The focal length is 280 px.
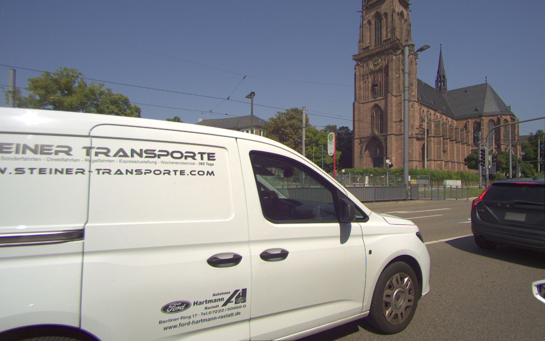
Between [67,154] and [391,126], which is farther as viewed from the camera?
[391,126]

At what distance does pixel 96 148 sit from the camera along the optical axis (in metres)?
1.56

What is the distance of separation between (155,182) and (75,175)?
16.1 inches

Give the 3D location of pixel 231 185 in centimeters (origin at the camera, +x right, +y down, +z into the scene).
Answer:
(-28, 8, 185)

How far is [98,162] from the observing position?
5.05 feet

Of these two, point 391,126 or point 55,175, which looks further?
point 391,126

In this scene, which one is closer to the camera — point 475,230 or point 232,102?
point 232,102

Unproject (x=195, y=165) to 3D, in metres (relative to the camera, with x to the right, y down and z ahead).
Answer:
(-0.50, -0.04, 1.76)

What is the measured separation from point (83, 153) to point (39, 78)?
432 millimetres

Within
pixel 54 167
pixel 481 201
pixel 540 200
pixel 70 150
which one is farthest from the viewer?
pixel 481 201

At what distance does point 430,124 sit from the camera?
70.7 metres

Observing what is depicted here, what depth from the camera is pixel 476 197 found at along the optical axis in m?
5.49

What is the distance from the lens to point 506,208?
510cm

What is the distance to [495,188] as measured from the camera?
523 cm

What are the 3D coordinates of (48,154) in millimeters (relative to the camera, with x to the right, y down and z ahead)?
(-1172, -89, 1448)

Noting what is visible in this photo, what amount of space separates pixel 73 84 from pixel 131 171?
55cm

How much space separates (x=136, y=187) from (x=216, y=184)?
1.51ft

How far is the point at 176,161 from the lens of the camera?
5.70ft

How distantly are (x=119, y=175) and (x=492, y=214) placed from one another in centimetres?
618

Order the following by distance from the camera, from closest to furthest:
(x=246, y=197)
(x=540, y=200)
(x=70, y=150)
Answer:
(x=70, y=150) → (x=246, y=197) → (x=540, y=200)

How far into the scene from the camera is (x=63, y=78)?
4.88 feet

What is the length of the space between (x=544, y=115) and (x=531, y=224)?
19.8 meters

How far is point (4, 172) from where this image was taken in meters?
1.36
